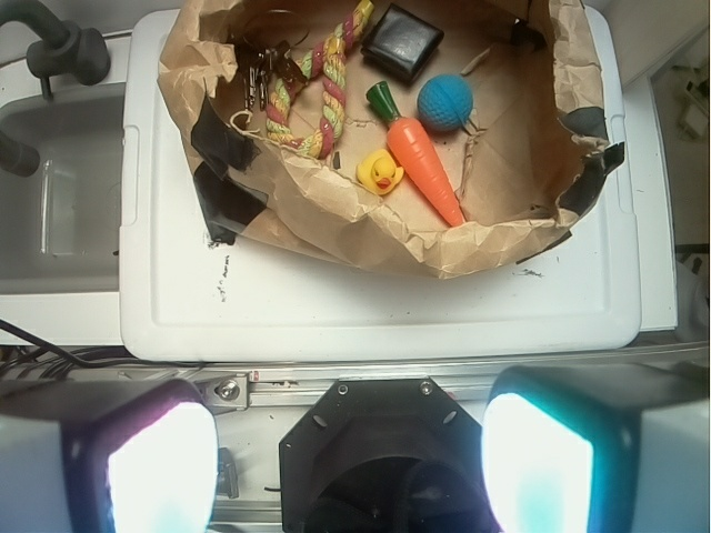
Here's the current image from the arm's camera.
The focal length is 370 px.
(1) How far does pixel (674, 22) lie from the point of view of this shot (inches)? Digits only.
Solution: 8.2
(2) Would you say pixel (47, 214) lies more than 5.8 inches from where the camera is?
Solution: yep
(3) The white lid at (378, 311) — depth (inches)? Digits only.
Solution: 11.0
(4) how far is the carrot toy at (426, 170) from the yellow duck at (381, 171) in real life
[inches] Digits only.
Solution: 1.3
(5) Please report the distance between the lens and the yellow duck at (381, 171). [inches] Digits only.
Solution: 10.3
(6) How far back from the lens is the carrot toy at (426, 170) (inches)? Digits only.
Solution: 10.5
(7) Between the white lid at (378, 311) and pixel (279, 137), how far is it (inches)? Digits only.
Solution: 5.9
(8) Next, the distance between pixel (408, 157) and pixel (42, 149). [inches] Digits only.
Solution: 12.3
